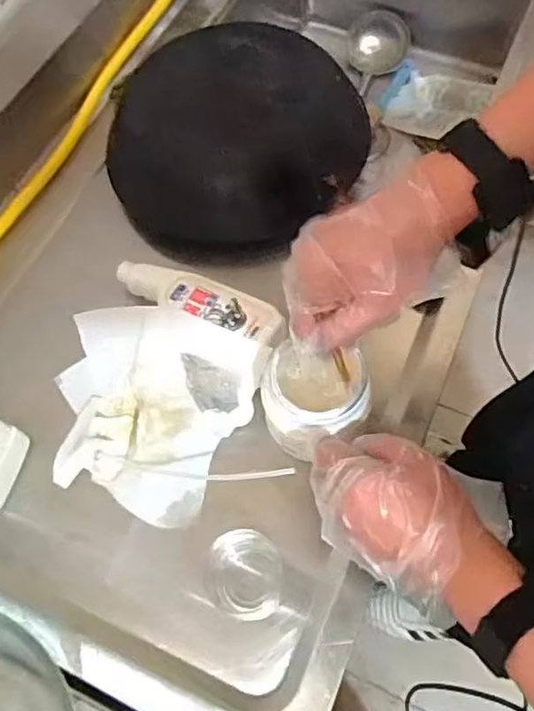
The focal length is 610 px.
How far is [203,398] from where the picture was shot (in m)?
0.556

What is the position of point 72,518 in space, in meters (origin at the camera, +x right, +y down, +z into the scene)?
(-0.200, 0.167, 0.643)

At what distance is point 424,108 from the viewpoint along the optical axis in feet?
3.436

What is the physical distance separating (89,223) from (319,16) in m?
0.735

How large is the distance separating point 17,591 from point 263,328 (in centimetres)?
34.2

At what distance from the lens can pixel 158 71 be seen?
671mm

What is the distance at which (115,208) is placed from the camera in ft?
2.511

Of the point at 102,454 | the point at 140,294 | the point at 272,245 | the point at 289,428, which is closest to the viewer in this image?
the point at 289,428

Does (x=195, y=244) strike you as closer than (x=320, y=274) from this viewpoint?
No

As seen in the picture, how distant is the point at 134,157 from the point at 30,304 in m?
0.205

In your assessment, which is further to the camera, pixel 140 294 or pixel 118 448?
pixel 140 294

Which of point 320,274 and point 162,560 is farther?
point 162,560

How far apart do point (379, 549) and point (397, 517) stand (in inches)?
1.18

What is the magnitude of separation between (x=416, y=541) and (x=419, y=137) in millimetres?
824

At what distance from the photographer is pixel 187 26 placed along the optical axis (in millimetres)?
912

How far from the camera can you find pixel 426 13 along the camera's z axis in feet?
3.524

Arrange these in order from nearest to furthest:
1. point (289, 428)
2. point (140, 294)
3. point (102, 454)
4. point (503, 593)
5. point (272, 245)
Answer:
point (503, 593)
point (289, 428)
point (102, 454)
point (140, 294)
point (272, 245)

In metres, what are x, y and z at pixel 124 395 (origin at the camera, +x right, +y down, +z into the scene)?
(-0.140, 0.039, 0.610)

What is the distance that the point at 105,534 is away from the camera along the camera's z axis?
647 mm

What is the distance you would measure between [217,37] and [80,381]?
1.383ft

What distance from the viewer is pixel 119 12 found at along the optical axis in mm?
808

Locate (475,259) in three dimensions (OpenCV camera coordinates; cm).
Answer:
(14.9, -6.9, 42.7)

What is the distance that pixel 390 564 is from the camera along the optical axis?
16.25 inches
